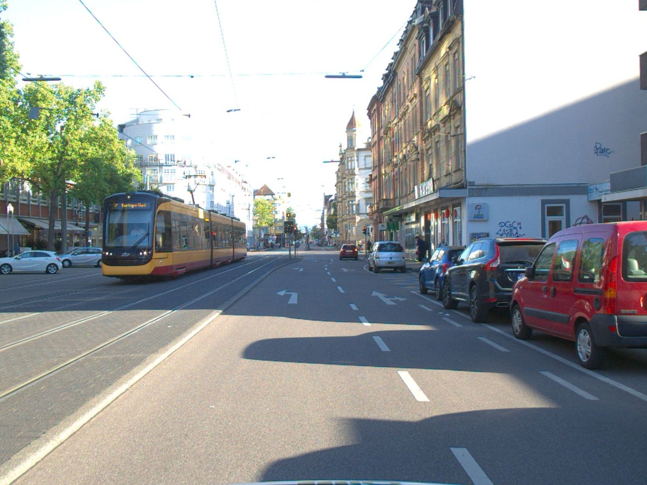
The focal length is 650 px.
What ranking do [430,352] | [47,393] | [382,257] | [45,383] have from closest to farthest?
[47,393] → [45,383] → [430,352] → [382,257]

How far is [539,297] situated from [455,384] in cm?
305

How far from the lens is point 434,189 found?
120ft

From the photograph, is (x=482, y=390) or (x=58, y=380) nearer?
(x=482, y=390)

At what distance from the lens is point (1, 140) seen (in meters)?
44.6

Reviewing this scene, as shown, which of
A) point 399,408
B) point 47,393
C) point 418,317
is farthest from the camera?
point 418,317

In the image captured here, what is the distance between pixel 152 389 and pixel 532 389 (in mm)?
4364

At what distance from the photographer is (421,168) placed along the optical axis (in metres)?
45.2

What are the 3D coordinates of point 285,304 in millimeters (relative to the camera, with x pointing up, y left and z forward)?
(-1595, 1018, 17447)

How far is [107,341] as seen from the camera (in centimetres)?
1108

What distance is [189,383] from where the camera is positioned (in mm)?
7774

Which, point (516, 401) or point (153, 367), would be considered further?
point (153, 367)

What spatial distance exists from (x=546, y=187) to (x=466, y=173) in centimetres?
407

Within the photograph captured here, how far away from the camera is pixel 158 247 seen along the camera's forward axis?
25276 millimetres

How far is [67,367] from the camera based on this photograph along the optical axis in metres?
8.70

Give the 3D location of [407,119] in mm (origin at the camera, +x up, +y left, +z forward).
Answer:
(9231, -6608, 51537)

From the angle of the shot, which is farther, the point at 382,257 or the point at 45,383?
the point at 382,257

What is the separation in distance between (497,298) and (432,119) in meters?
29.7

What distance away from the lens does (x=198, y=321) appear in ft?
44.5

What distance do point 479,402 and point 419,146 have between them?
3945 centimetres

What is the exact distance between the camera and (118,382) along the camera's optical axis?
7.72 m

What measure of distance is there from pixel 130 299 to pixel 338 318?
8246mm

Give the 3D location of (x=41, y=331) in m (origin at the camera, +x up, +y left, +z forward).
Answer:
(-1.64, 5.44, 12.54)
